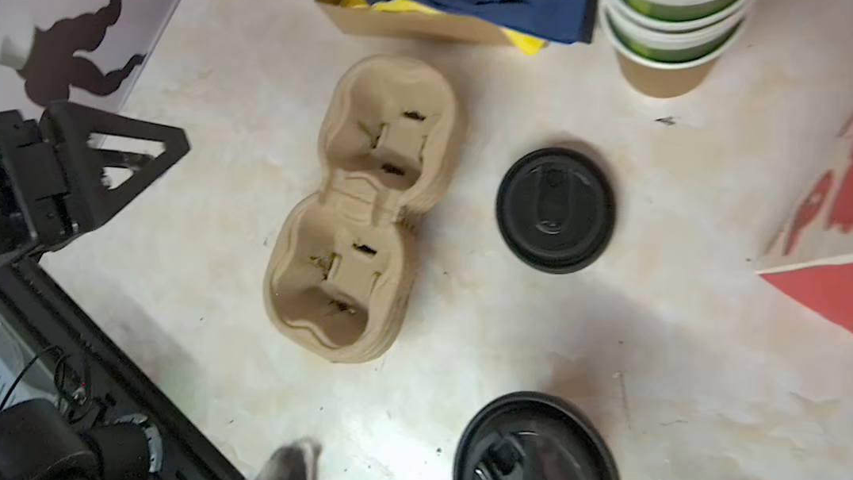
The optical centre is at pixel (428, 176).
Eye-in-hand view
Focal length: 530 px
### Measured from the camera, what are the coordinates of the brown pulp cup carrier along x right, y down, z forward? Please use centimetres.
(-5.7, 8.2, 43.2)

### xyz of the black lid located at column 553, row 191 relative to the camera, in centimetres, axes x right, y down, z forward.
(10.5, 2.1, 39.8)

